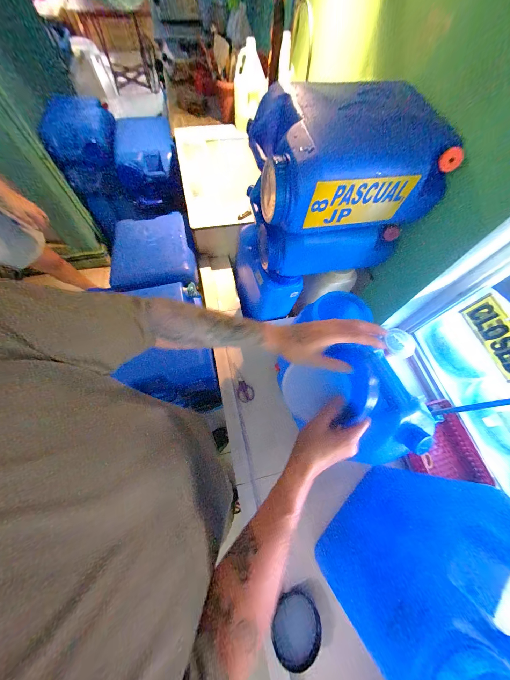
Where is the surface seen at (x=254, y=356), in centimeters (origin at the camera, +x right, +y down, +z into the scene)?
(-0.3, 5.6, 77.7)

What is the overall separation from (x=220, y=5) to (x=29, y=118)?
4.741ft

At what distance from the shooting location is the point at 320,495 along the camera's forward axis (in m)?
0.758

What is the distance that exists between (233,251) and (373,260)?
57.1cm

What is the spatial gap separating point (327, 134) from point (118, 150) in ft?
4.195

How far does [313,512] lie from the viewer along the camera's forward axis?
0.740 metres

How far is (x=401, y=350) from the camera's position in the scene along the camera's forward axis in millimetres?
770

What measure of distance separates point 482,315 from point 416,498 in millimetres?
516

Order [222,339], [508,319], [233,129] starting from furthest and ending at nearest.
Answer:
[233,129]
[508,319]
[222,339]

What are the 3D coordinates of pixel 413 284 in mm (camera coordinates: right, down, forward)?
(504, -177, 712)

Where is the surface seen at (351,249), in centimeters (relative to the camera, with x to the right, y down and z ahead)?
(28.2, -26.4, 65.4)

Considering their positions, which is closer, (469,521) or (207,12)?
(469,521)

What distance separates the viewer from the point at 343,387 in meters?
0.349

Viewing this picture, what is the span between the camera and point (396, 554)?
0.424m

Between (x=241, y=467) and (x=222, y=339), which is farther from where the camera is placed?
(x=241, y=467)

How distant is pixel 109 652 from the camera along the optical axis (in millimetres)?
149

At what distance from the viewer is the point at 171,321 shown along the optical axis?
1.127 feet

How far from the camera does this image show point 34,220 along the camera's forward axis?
85.7 centimetres

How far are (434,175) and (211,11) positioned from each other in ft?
7.217

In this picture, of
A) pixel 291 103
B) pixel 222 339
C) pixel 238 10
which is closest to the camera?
pixel 222 339

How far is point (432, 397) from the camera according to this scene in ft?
2.416

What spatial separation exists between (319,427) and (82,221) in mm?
1895
